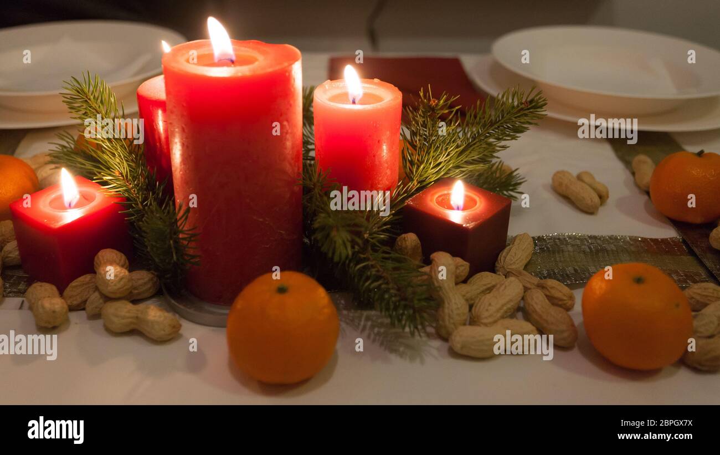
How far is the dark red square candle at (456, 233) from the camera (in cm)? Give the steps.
Edge pixels: (402, 208), (506, 244)
Physical size ≈ 9.6 cm
Apparent size = √((506 − 402)² + (244 − 208)²) = 110 px
Focal length ≈ 640 px
Distance = focal length × physical size ÷ apparent size = 640 × 9.6 ÷ 110 = 55.9 cm
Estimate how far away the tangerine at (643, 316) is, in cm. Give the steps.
Edge pixels: (581, 315), (692, 315)
Physical size ≈ 7.8 cm
Apparent size = 692 − 581 = 111 px
Distance = focal length × physical size ÷ apparent size = 640 × 7.8 ÷ 111 = 45.0 cm
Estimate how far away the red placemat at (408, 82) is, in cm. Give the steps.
Edge pixels: (327, 73), (485, 95)
Physical size ≈ 25.1 cm
Apparent size = √((485 − 327)² + (95 − 73)²) = 160 px
Distance = focal length × physical size ÷ apparent size = 640 × 25.1 ÷ 160 = 100.4 cm
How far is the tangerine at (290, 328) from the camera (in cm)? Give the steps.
Edge pixels: (285, 270), (285, 385)
Physical size ≈ 7.8 cm
Apparent size = 385 − 270 = 115 px
Distance = focal length × physical size ÷ apparent size = 640 × 7.8 ÷ 115 = 43.4 cm
